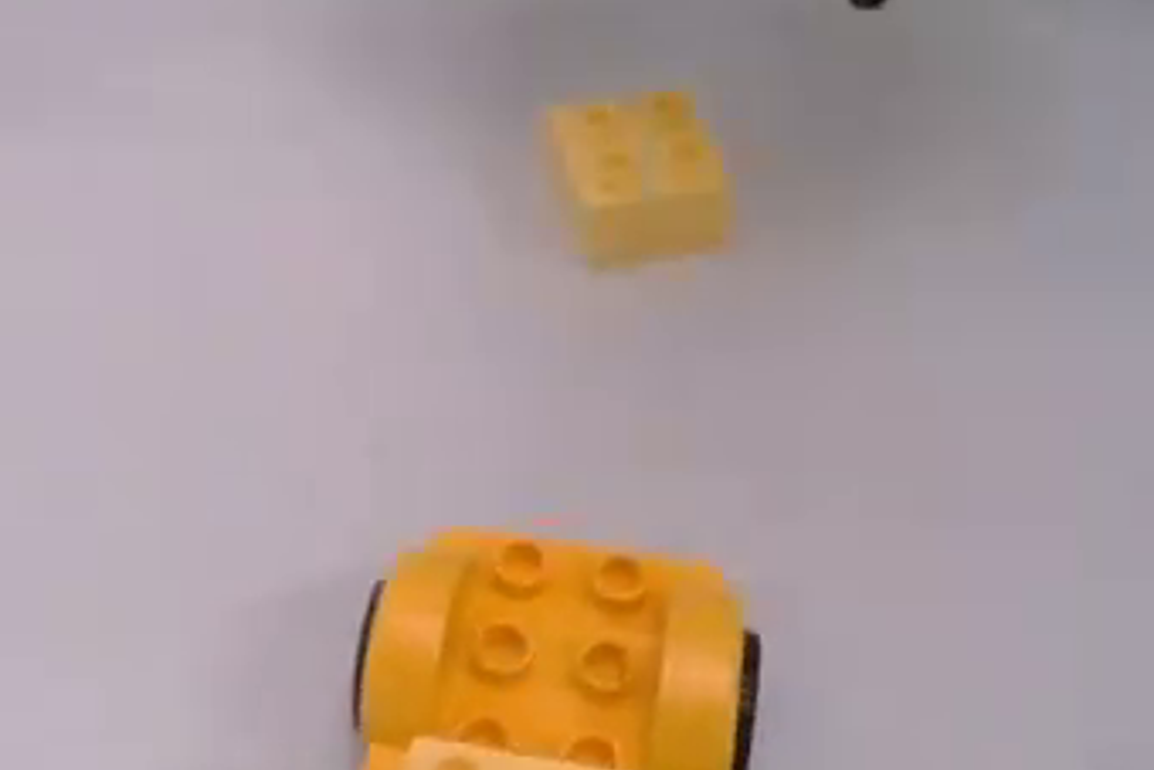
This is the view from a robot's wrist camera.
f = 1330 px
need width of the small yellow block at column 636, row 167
3.5 cm
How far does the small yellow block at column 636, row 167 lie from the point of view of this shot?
28.4 cm
